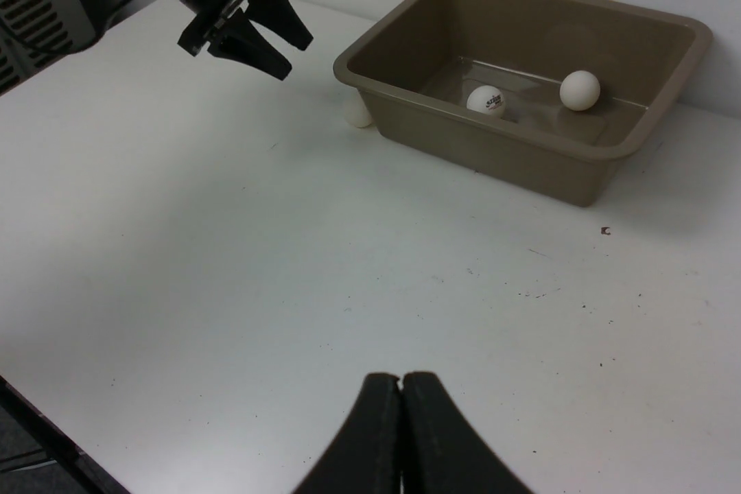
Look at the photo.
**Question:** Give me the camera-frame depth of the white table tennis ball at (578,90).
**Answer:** 64.2 cm.

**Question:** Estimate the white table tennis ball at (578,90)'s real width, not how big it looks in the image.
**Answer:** 3.9 cm.

